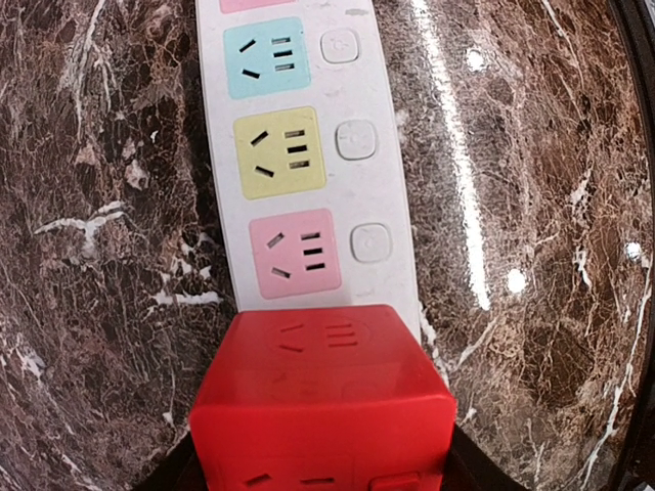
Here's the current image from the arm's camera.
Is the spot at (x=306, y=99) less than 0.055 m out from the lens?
No.

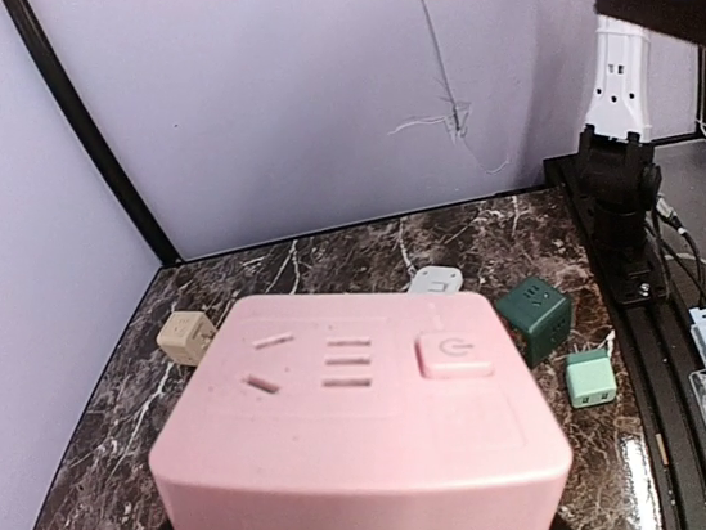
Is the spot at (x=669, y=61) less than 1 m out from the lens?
Yes.

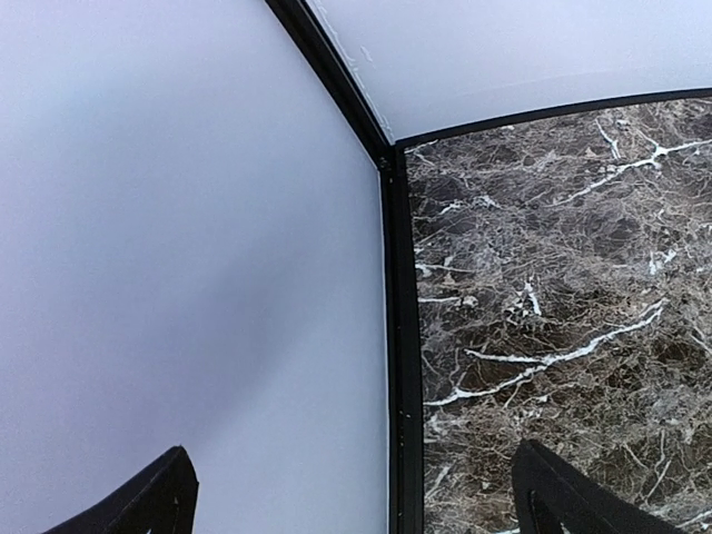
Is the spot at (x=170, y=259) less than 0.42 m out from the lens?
Yes.

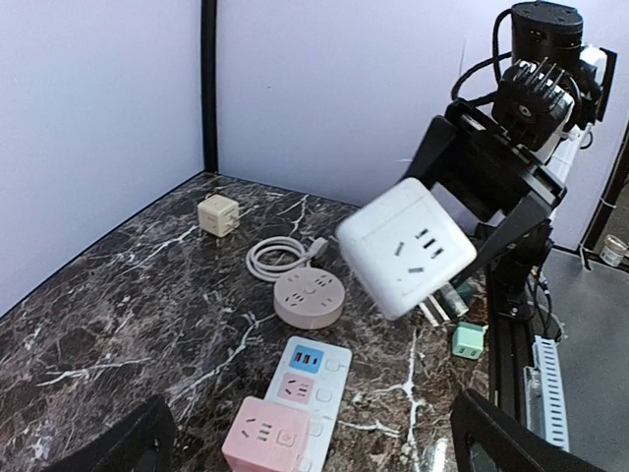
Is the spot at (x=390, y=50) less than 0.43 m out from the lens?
No.

